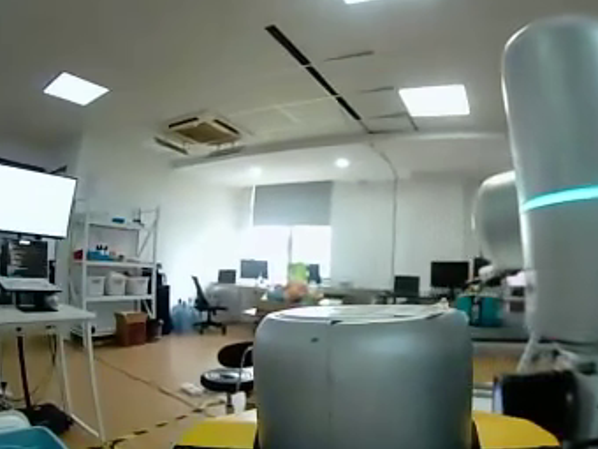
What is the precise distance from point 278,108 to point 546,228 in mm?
3791

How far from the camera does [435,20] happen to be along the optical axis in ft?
6.787

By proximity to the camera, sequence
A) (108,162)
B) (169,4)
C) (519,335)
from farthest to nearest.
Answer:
(108,162) > (169,4) > (519,335)

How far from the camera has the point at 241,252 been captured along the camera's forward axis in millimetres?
5964

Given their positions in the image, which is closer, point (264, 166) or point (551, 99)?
point (551, 99)

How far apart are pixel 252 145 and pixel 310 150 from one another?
32.69 inches

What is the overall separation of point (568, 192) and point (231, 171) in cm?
559.6

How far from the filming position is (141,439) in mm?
1775

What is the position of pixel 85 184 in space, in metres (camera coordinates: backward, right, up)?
(-4.286, -2.826, 0.567)

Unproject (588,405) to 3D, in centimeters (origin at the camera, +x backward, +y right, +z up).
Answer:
(-12.6, 13.9, -9.0)

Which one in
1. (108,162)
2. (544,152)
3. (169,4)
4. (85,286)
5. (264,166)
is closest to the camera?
(544,152)

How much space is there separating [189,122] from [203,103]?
1.822 feet

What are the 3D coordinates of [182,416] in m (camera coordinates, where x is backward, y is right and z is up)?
(-2.196, -0.847, -1.250)

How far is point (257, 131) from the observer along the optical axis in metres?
4.419

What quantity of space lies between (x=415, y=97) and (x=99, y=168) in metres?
3.969

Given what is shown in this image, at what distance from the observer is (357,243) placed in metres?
5.161

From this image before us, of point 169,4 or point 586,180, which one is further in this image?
point 169,4

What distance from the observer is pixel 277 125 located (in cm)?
422.9

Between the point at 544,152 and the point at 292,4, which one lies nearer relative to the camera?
the point at 544,152

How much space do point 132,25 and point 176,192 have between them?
3.416 m

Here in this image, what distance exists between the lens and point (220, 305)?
563.4 centimetres

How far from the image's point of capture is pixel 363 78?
299.6 centimetres

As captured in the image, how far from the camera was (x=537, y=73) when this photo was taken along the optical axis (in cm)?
16.0
